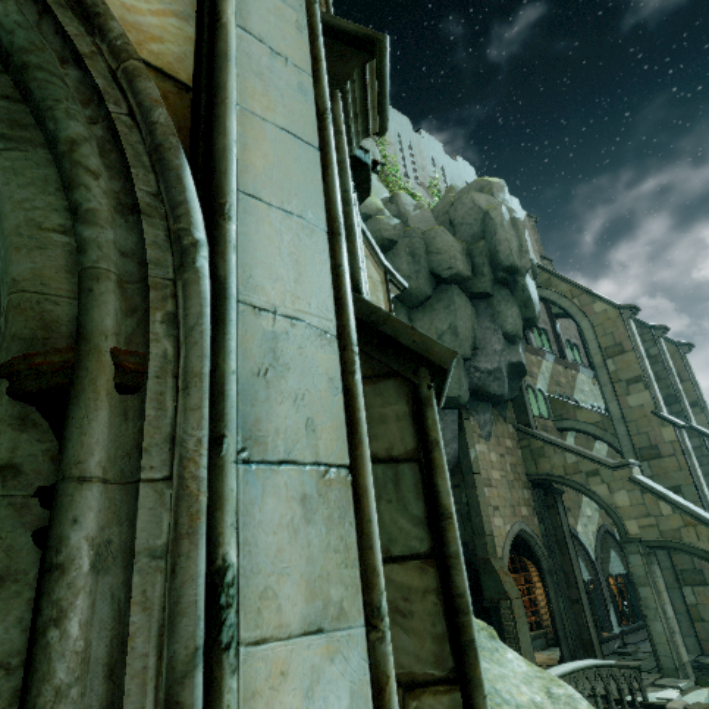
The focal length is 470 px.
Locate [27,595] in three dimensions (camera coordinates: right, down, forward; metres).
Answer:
(-0.83, 0.61, 1.14)

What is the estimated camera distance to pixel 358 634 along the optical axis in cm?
135

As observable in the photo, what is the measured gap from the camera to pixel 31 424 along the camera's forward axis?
4.24ft

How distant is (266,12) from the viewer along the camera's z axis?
93.4 inches

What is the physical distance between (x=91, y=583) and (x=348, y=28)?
3930mm

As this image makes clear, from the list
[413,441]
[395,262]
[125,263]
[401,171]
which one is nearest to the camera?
[125,263]

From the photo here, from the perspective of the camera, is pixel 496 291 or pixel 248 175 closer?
pixel 248 175

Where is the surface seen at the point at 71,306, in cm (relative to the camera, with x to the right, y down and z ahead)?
(-91, -15, 150)

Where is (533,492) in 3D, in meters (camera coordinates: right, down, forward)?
(8.28, 6.44, 21.70)

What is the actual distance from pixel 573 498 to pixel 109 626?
88.0 ft

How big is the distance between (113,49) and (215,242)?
79cm

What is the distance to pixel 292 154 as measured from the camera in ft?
6.76

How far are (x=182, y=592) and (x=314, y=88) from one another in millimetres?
2283

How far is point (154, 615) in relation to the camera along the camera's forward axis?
43.1 inches

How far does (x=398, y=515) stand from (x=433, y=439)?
41cm

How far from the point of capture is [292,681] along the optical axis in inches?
46.2

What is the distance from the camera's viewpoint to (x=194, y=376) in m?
1.35

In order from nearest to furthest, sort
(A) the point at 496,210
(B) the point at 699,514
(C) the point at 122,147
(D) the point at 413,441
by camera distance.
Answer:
(C) the point at 122,147 → (D) the point at 413,441 → (B) the point at 699,514 → (A) the point at 496,210

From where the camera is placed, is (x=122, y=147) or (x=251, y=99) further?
(x=251, y=99)

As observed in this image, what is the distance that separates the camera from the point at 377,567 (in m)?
1.45

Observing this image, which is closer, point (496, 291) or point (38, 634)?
point (38, 634)

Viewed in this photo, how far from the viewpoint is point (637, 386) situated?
2328cm

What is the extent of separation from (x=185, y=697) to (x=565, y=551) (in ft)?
74.9
